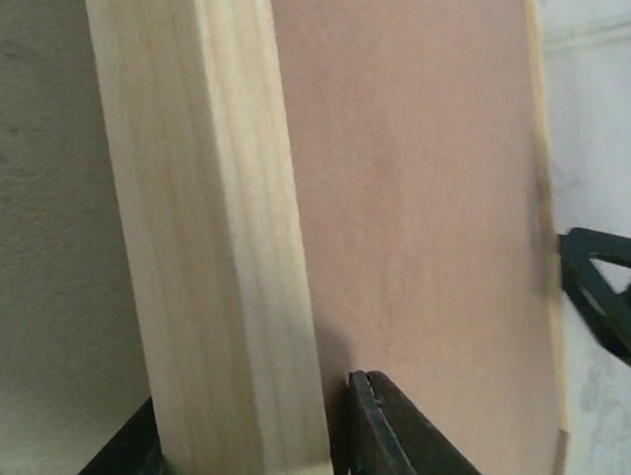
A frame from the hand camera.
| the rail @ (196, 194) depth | 6.4 centimetres |
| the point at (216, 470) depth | 6.9 centimetres |
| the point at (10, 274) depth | 11.1 centimetres |
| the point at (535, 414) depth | 33.6 centimetres |
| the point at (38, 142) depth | 11.5 centimetres |
